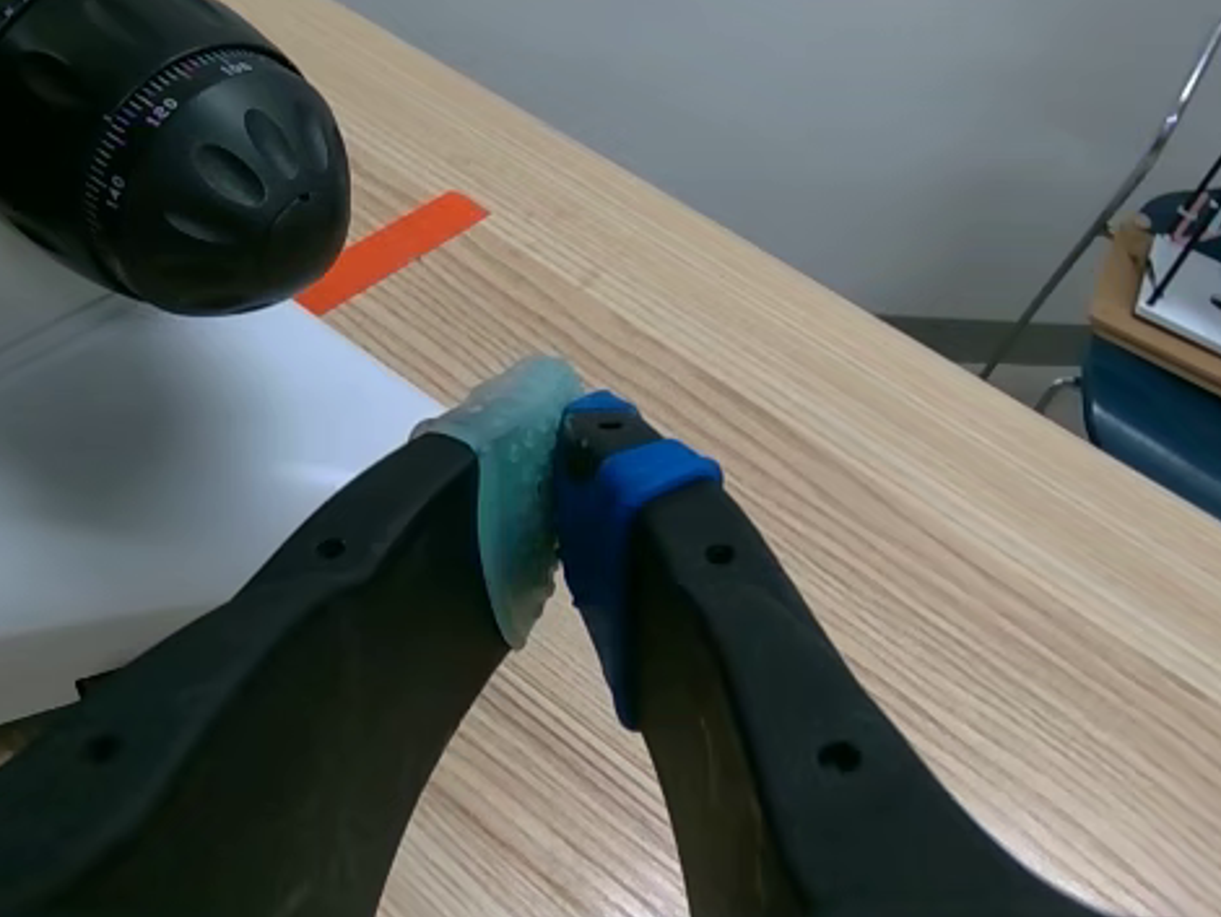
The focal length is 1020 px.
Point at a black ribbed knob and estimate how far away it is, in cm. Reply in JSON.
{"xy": [146, 136], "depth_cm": 15.8}
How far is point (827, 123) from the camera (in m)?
1.17
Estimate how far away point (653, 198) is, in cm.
42.6
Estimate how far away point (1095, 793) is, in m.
0.28
